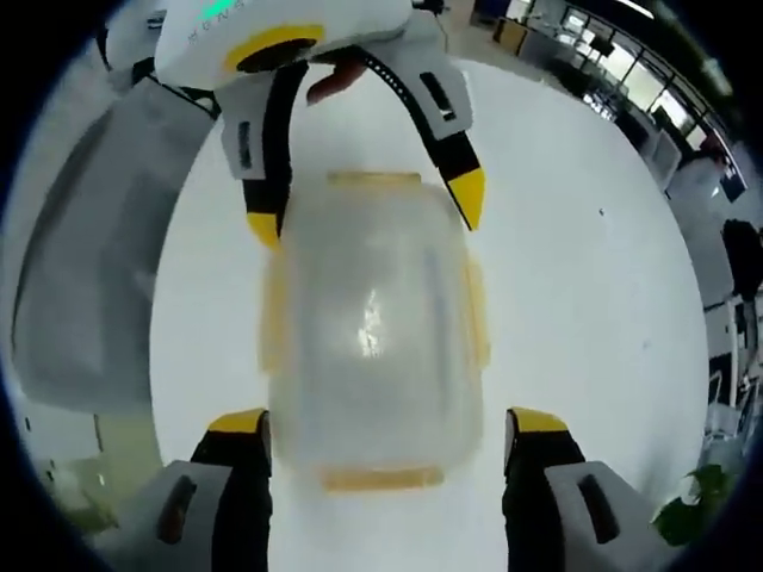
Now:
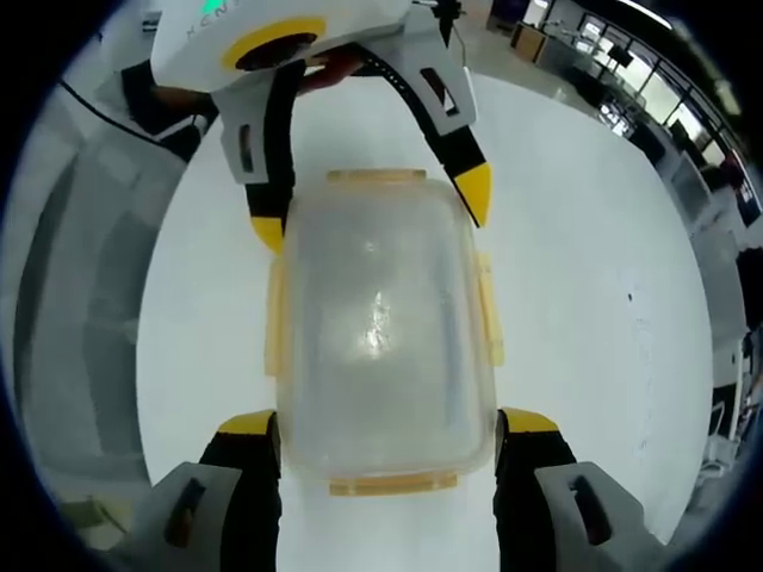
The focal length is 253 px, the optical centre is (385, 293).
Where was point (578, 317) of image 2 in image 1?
[556, 217]
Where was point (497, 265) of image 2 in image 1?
hidden
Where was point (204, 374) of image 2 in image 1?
[235, 257]
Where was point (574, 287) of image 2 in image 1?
[548, 196]
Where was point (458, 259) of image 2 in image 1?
moved
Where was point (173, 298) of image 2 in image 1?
[207, 206]
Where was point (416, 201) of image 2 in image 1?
moved
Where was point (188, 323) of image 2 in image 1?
[223, 220]
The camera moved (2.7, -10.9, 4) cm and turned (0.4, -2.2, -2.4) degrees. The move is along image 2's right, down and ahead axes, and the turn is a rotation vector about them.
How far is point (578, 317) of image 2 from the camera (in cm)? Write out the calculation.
Same point in image 1: (556, 217)
Lens distortion: too large to triangulate
Estimated depth ≈ 20.4 cm
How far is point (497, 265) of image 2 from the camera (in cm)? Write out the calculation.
Same point in image 1: hidden, so can't triangulate
Estimated depth ≈ 21.5 cm
